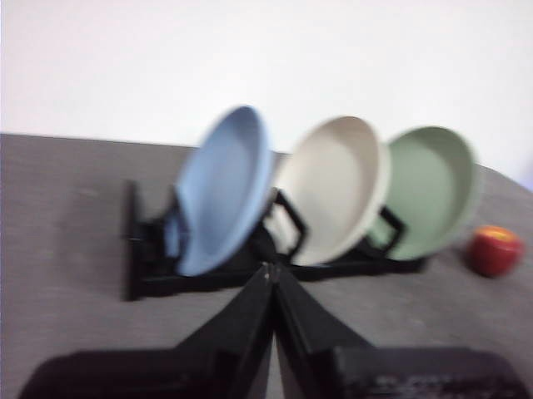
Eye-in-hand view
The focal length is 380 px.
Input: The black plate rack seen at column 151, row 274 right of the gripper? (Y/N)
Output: N.
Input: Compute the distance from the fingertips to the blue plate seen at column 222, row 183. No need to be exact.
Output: 33 centimetres.
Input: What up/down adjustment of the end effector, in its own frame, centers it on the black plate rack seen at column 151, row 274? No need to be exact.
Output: 14 centimetres down.
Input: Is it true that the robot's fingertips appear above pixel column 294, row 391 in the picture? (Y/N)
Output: Y.
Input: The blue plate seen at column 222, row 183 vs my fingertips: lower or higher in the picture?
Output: Higher.
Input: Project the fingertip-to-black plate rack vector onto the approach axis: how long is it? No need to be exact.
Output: 23 centimetres.
